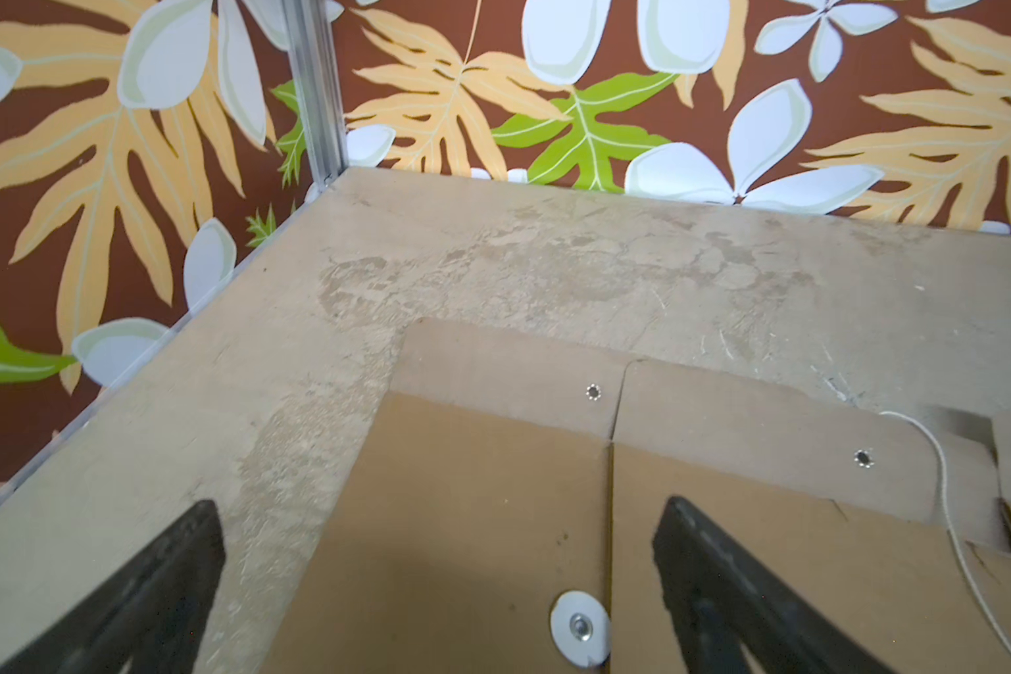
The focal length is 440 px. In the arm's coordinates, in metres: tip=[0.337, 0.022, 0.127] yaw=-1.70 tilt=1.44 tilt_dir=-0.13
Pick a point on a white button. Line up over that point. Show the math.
White button: pixel (579, 627)
Spot straight below the gripper: below the picture
Gap right in the picture ≈ 0.051 m
Gap up in the picture ≈ 0.019 m
Picture right, in the arm's axes = (cos(yaw), sin(yaw)) = (cos(-1.70), sin(-1.70)) = (-0.129, -0.992)
Picture up, in the arm's axes = (-sin(yaw), cos(yaw)) = (0.992, -0.129)
Move = gap right × picture right + gap up × picture up = 0.051 × (-0.129, -0.992) + 0.019 × (0.992, -0.129) = (0.012, -0.053) m
Target = tip + move = (0.337, 0.022) + (0.012, -0.053) = (0.349, -0.031) m
Length of the move = √(0.012² + (-0.053)²) = 0.054 m
Already lined up (within 0.02 m)? 0.054 ≥ 0.02, so no
